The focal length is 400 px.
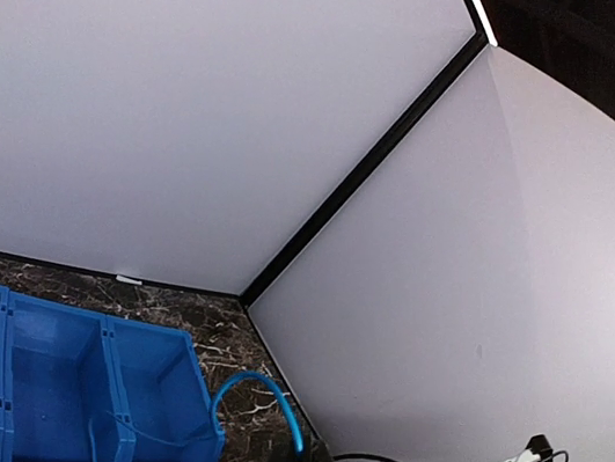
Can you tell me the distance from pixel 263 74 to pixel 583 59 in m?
2.834

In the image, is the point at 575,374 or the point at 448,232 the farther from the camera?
the point at 448,232

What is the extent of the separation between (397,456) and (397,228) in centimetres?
51.6

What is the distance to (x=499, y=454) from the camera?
636 millimetres

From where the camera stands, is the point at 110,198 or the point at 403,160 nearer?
the point at 110,198

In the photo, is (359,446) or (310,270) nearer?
(359,446)

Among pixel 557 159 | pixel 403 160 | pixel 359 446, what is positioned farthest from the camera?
pixel 403 160

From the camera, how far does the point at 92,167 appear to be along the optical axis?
609mm

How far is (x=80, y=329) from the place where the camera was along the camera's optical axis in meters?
0.504

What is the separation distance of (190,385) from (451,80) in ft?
2.865

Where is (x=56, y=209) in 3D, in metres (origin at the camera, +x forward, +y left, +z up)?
(0.615, 0.450, 0.044)

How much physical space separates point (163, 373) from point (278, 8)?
651mm

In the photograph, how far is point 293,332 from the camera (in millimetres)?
1005

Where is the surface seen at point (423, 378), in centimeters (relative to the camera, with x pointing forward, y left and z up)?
(77.7, -24.7, -30.8)

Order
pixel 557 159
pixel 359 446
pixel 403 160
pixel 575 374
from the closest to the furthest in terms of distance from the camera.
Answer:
pixel 575 374
pixel 557 159
pixel 359 446
pixel 403 160

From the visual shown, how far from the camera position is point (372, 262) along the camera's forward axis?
3.025 feet

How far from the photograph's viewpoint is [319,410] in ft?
2.959

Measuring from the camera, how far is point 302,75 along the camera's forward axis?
0.722 metres

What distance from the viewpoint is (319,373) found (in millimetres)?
931

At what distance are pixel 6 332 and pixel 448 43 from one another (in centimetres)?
102.5

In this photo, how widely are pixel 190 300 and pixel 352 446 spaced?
51.2 centimetres

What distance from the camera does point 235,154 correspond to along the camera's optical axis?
0.766m

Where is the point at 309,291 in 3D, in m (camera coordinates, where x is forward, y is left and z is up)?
(1.010, -0.006, -0.154)
